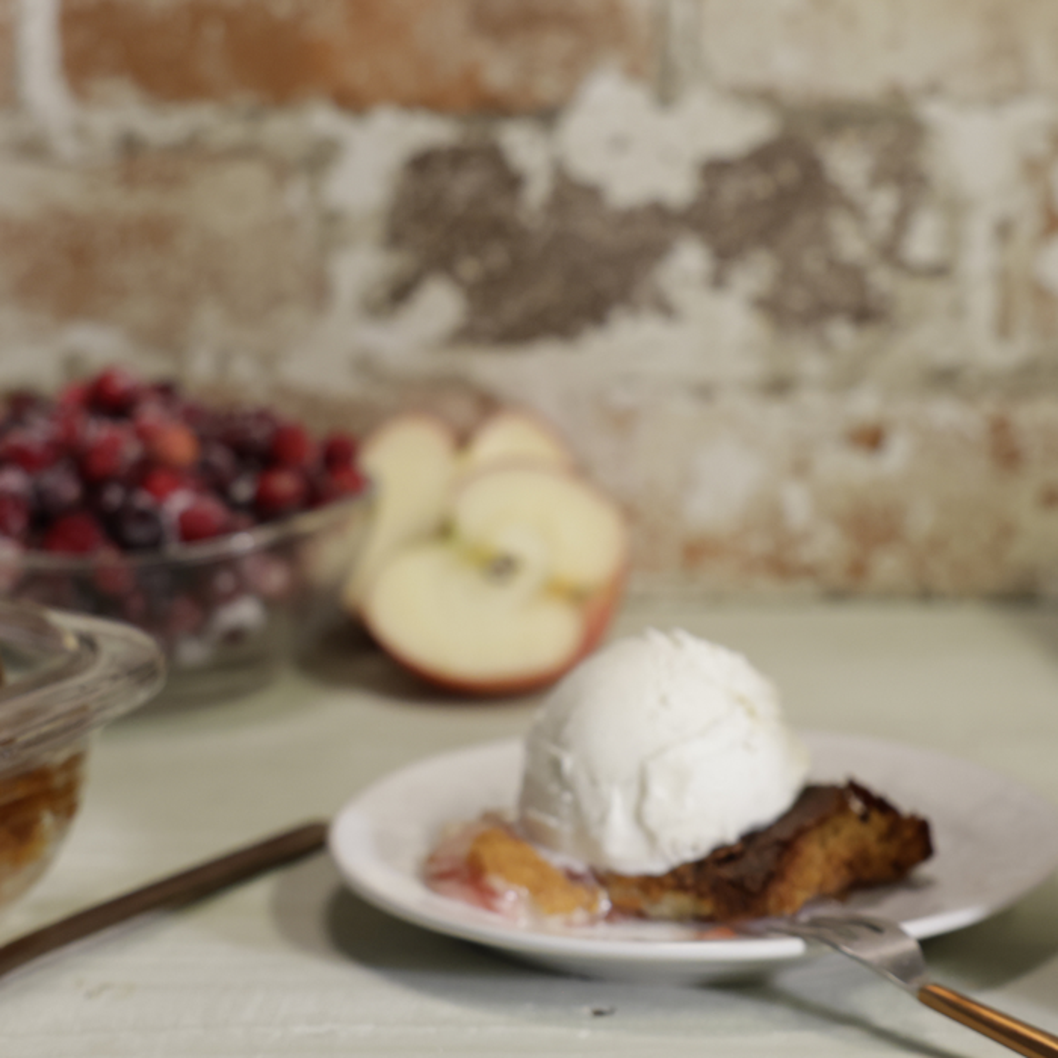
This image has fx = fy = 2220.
<question>distance from camera to pixel (892, 880) in mm?</question>
<answer>472 mm</answer>
<question>distance from camera to the scoop of vanilla ice cream at (656, 756) in mm?</question>
<answer>476 mm</answer>
<question>distance from camera to the frozen cranberry at (74, 534) in mm?</question>
<answer>595 mm</answer>
<question>distance from camera to the halved apple at (504, 582) in mm?</question>
<answer>645 mm</answer>
<question>distance from camera to pixel (922, 310) in mm?</question>
<answer>720 mm</answer>
<question>distance from camera to pixel (207, 278) in mm?</question>
<answer>733 mm</answer>
<question>Let me check the distance from the halved apple at (504, 582) to pixel (30, 52). (Unit: mm)</question>
<answer>240 mm</answer>
